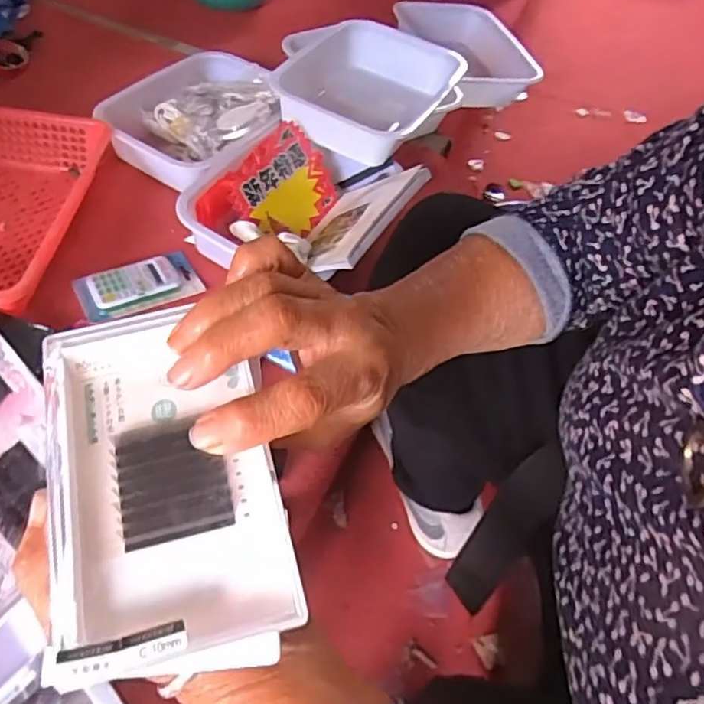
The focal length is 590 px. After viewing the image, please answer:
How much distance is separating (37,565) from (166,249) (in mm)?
559

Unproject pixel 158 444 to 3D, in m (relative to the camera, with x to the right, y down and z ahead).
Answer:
(-0.076, 0.035, 0.229)

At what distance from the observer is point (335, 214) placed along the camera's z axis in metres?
0.76

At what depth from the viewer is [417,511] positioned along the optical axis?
73.1 centimetres

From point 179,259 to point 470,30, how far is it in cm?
82.3

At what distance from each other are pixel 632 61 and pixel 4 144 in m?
1.78

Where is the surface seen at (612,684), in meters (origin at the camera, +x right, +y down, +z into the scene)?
(0.092, 0.118, 0.258)

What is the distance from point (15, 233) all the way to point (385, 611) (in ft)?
2.04

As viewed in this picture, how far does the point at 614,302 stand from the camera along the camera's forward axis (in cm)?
38.1

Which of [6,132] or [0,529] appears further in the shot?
[6,132]

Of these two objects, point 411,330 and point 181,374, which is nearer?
point 181,374

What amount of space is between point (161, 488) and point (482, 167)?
1.20 m

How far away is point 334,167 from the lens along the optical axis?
82.5 cm

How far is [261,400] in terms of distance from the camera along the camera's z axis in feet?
0.71

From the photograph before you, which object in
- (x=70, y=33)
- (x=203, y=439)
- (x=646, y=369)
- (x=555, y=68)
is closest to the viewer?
(x=203, y=439)

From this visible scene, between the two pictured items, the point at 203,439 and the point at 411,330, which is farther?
the point at 411,330

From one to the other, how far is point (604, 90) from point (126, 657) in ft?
6.21

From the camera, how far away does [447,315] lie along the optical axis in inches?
13.47

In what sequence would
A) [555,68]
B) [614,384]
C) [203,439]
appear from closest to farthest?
[203,439] < [614,384] < [555,68]

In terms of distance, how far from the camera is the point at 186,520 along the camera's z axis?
0.724ft

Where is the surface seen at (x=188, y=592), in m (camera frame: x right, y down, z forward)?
(-0.058, 0.081, 0.214)

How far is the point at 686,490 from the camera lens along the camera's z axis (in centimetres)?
24.6

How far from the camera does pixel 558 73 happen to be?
1662mm
